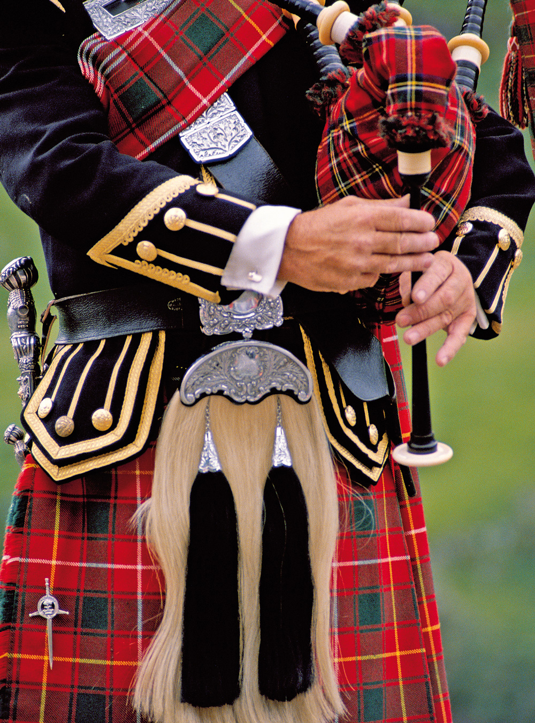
> How far is the white shirt cuff @ x=259, y=251 from me, looking through this camera? Measure in meters. Number only.
1.43
> Quick sanity check: the sporran black tassel @ x=284, y=588 more than 2 m out from the camera? True or false?
False
> Taking depth into account, what's the distance between the jacket cuff with gold braid @ x=177, y=236 and the white shirt cuff @ x=259, y=251? Measure in meters. Number only.
0.10
